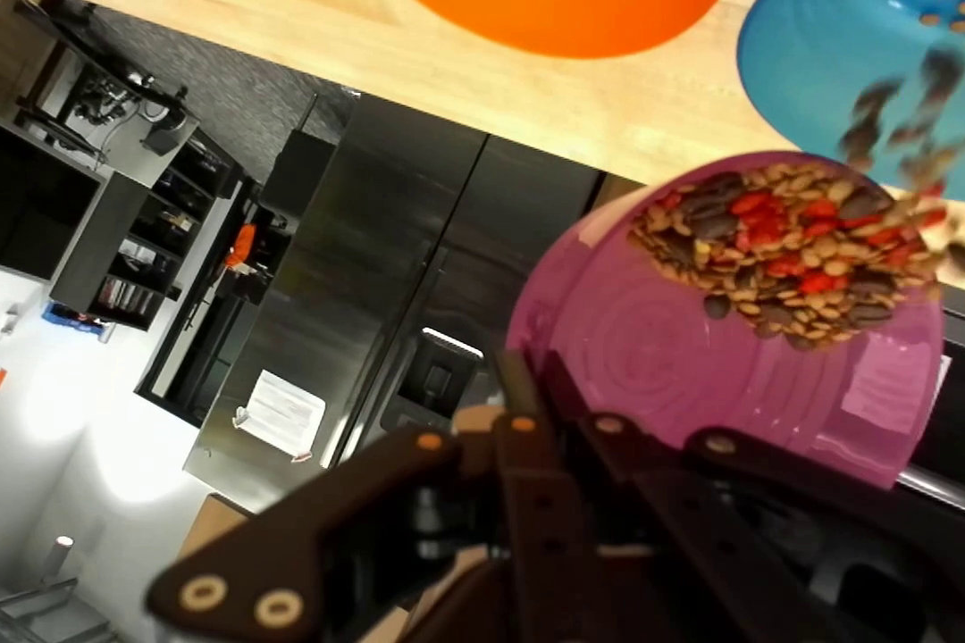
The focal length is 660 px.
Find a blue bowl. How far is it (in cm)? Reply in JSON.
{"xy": [822, 47], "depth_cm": 20.0}
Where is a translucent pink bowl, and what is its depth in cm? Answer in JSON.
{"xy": [679, 369], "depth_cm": 20.0}
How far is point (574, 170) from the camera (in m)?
2.283
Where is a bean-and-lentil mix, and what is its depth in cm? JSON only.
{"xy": [793, 242], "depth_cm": 17.9}
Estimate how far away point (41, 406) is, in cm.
547.6
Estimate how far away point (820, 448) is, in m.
0.191
